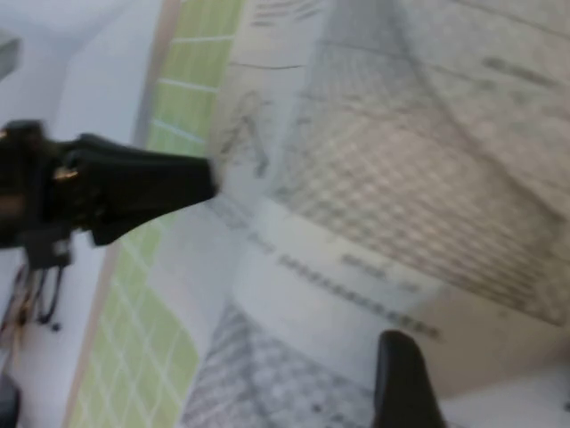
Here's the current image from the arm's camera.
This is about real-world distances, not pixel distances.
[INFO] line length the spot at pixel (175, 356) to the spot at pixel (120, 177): 14 centimeters
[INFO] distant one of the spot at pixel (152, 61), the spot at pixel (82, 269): the spot at pixel (82, 269)
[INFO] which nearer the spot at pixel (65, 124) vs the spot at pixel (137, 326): the spot at pixel (137, 326)
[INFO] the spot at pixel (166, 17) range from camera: 50 centimeters
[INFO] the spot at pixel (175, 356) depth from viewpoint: 37 centimeters
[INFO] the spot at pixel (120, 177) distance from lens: 29 centimeters
